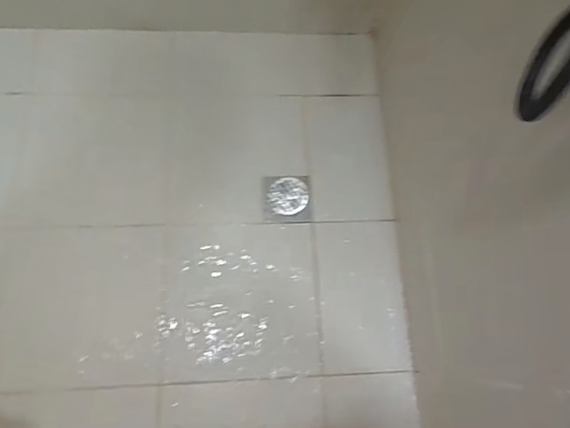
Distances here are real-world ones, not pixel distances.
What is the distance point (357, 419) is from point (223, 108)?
690 millimetres

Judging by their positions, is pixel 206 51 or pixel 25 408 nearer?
pixel 25 408

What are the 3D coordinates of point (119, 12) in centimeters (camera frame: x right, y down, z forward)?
(-38.1, -46.5, 105.2)

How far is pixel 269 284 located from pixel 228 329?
4.59 inches

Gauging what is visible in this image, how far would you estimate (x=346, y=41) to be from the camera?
3.426 ft

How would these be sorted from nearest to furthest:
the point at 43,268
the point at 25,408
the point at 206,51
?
the point at 25,408 → the point at 43,268 → the point at 206,51

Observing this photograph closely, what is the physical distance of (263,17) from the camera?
42.82 inches

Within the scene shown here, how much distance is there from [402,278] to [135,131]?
2.125ft

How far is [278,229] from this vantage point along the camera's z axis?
0.96 m

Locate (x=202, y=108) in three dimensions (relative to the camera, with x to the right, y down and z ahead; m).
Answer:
(-0.186, -0.236, 1.028)

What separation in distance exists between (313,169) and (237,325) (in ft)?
1.18

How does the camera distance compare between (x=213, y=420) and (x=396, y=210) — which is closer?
(x=213, y=420)

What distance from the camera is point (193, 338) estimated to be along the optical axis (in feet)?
2.92

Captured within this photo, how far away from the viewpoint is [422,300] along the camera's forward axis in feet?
2.80

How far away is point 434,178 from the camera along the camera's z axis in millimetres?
821

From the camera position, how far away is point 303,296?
924 mm

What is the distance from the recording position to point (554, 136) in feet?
1.52

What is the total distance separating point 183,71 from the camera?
40.40 inches

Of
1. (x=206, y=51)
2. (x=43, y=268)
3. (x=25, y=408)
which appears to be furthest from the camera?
(x=206, y=51)

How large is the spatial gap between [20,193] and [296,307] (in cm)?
61.0

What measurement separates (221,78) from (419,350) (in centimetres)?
70.4

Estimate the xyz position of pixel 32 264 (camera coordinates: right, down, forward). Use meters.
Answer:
(-0.496, 0.098, 0.915)

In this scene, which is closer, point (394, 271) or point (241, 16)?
point (394, 271)
